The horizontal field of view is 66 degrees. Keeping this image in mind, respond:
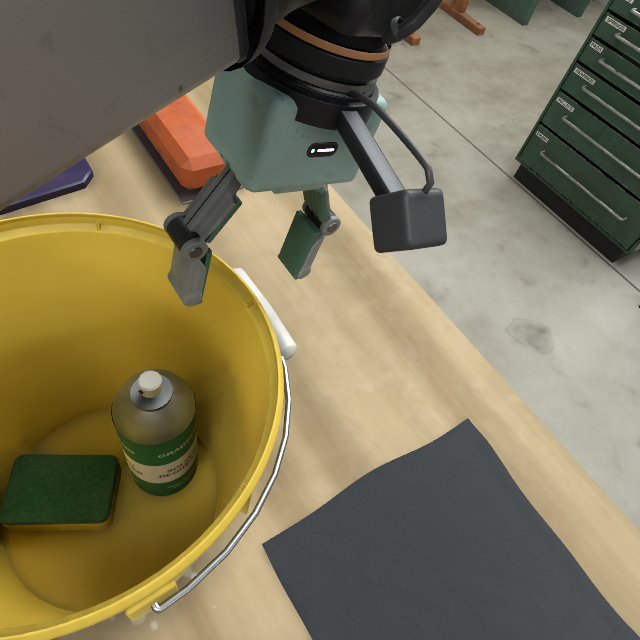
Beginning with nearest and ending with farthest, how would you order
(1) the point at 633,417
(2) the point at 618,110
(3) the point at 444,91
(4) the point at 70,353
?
(4) the point at 70,353, (1) the point at 633,417, (2) the point at 618,110, (3) the point at 444,91

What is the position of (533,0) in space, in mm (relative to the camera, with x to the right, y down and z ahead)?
(1579, -2363, 3670)

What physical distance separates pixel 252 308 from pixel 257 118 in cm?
17.0

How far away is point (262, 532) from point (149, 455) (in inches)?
6.69

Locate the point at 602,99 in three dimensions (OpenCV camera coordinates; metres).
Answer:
(1.178, -0.919, 2.068)

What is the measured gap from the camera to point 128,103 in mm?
131

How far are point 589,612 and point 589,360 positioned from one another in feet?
5.326

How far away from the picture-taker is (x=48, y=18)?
0.340 feet

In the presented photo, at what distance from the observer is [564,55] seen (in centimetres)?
363.0

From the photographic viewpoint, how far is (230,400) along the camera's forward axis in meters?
0.445

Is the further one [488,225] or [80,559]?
[488,225]

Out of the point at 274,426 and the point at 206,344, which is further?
the point at 206,344

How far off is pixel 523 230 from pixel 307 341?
1999 mm

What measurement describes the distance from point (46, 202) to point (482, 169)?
2318 millimetres

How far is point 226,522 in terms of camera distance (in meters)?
0.269

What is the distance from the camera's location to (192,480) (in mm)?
530

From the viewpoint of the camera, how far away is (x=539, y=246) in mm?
2301

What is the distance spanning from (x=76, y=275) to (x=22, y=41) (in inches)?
13.37

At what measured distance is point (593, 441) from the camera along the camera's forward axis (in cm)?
173.4

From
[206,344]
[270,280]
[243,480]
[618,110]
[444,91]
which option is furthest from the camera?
[444,91]

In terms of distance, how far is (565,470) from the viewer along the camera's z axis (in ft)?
2.049

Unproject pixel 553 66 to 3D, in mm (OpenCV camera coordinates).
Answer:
(1639, -1779, 3483)
